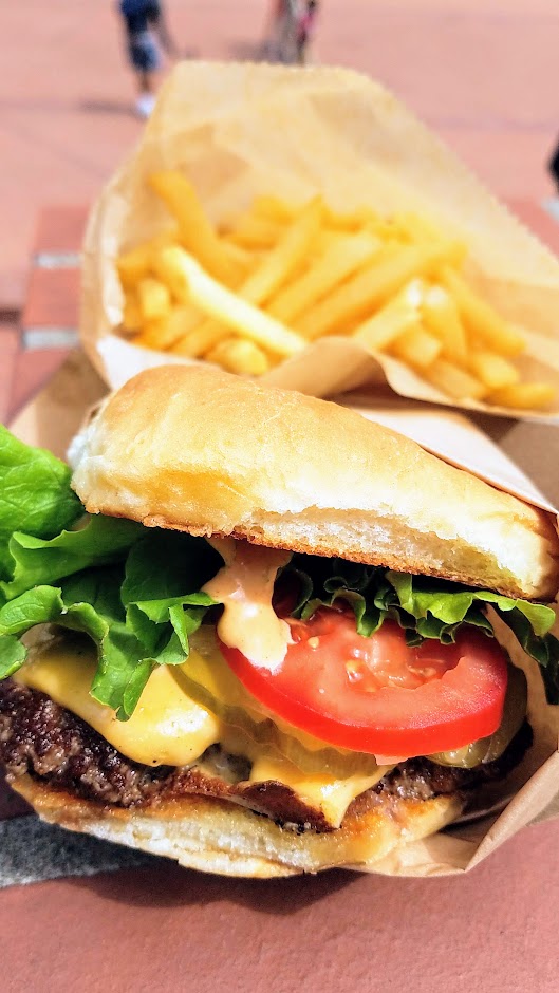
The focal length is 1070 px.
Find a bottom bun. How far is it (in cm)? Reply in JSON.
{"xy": [244, 829], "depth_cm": 24.4}
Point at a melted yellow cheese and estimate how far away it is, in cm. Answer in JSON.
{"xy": [182, 720], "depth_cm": 24.0}
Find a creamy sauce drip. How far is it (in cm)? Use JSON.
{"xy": [249, 600], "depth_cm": 24.1}
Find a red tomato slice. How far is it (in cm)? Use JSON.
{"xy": [380, 686], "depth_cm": 23.9}
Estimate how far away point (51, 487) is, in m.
0.25
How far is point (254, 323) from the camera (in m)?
0.33
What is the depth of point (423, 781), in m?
0.25
